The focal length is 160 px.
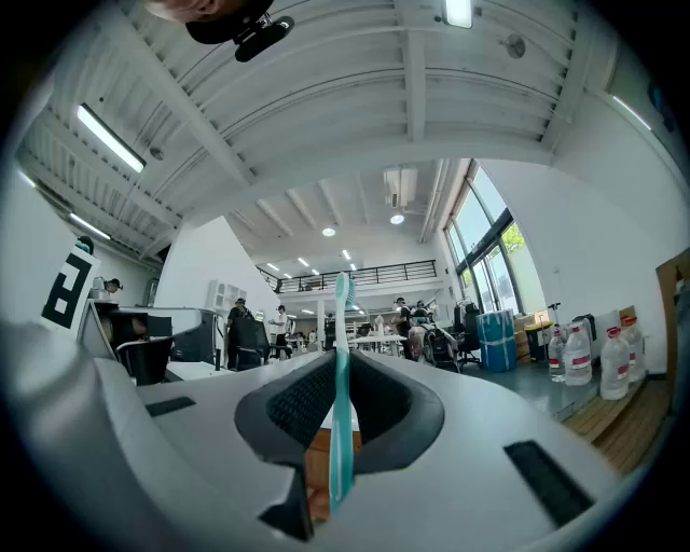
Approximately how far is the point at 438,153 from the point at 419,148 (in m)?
0.21

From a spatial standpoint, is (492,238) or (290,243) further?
(290,243)

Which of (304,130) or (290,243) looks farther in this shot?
(290,243)

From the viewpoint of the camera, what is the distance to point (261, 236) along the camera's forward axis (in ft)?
24.84

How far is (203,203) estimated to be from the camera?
177.4 centimetres

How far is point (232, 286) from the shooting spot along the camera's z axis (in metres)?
3.39

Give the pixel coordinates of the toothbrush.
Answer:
(341,377)

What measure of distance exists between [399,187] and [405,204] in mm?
848

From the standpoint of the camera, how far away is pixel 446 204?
4.34 meters

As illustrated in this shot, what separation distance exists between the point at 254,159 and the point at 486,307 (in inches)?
220.42

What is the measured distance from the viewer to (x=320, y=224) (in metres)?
7.42

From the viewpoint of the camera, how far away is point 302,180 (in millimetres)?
1535

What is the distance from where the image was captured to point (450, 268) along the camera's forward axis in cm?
511.3

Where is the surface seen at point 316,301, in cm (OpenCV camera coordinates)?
(-124.5, 127.4, 692.1)

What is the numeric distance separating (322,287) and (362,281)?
1.73 meters

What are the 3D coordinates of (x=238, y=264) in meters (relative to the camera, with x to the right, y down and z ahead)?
(-2.745, -0.188, 3.767)

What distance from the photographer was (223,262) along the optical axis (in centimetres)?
327.8

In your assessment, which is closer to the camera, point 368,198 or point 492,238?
point 492,238
